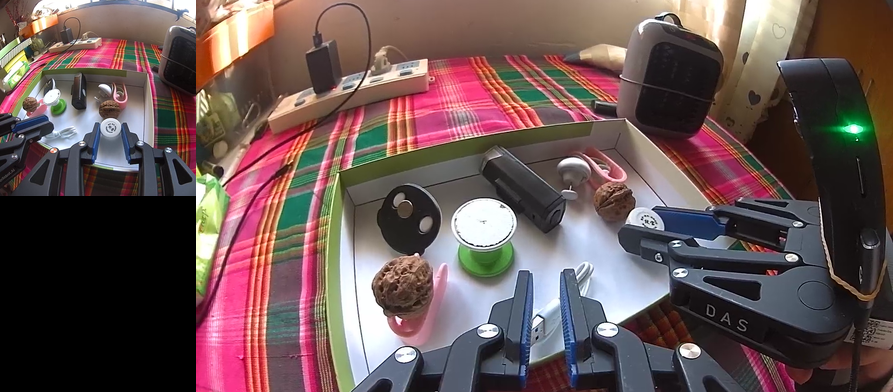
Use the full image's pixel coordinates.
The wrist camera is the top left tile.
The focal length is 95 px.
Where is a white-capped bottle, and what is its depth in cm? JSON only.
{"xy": [110, 128], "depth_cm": 11.1}
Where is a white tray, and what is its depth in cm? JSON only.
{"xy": [149, 94], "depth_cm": 13.0}
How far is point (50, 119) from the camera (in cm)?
14.2
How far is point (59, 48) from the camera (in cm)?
32.5
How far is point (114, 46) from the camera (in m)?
0.317
